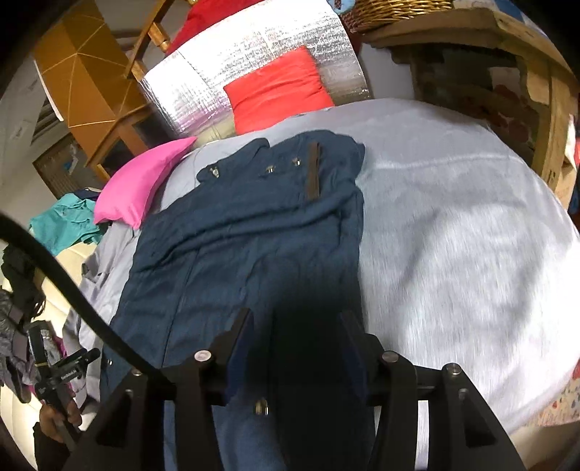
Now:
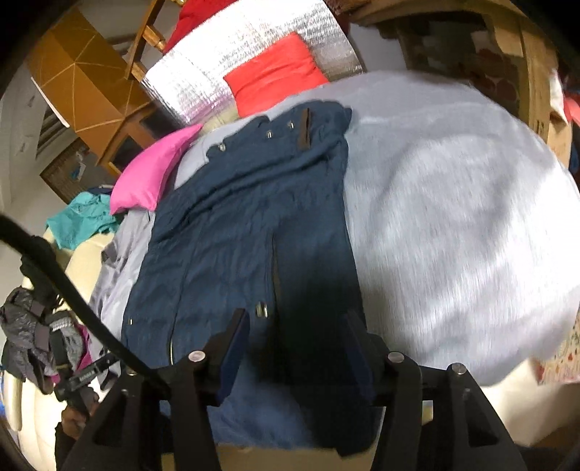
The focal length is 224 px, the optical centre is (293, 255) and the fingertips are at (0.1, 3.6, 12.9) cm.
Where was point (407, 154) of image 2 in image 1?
[434, 224]
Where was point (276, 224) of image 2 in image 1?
[276, 298]
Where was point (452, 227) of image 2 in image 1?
[474, 328]
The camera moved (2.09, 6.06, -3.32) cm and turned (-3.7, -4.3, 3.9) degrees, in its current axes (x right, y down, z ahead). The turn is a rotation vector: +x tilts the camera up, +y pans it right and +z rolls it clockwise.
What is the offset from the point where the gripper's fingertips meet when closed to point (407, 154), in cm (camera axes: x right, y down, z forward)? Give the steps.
In image 1: (434, 224)
Lens distortion: large, but it mostly cancels out here
Without the rotation = (434, 224) rotated by (3.7, 4.3, -3.9) degrees = (458, 196)
Shift in x = 458 - 407 = 51 px
Pixels from centre = 458 - 293 = 165 px
Depth = (focal length · move right - pixels from centre · move ahead) / shift = (224 · 2.09 - 165 · (-3.32)) / 51 = (468.16 - (-547.8)) / 51 = 1015.96 / 51 = 19.9 cm
Right of the camera ≈ 12.2 cm
Down from the camera ≈ -10.7 cm
Offset = (right, down, depth) - fingertips = (12.2, -10.7, 19.9) - (0.1, 3.6, 12.9) = (12.1, -14.3, 7.0) cm
Between the fingers? no
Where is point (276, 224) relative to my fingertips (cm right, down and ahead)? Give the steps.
In image 1: (276, 298)
Lens distortion: small
Without the rotation = (276, 298) rotated by (3.7, 4.3, -3.9) degrees = (295, 284)
Shift in y = 284 - 224 = 60 px
Pixels from centre = 284 - 255 = 29 px
Depth = (focal length · move down - pixels from centre · move ahead) / shift = (224 · 6.06 - 29 · (-3.32)) / 60 = (1357.44 - (-96.28)) / 60 = 1453.72 / 60 = 24.2 cm
Right of the camera = (x - centre x) · depth / focal length = (276 - 293) · 24.2 / 224 = -1.8 cm
Down from the camera = (y - centre y) · depth / focal length = (224 - 255) · 24.2 / 224 = -3.3 cm
Offset = (right, down, depth) - fingertips = (-1.8, -3.3, 24.2) - (0.1, 3.6, 12.9) = (-1.9, -6.9, 11.3) cm
Between the fingers? no
